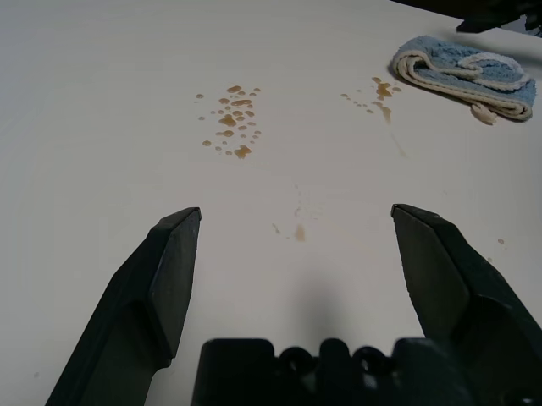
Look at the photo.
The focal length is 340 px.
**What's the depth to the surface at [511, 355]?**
~71 mm

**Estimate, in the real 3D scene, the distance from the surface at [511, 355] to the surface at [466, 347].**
~12 mm

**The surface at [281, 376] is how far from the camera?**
~60 mm

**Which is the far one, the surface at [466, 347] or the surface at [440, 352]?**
the surface at [466, 347]

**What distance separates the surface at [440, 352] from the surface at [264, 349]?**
~32 mm

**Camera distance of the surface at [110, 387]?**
~69 mm

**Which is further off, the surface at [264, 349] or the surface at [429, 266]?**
the surface at [429, 266]

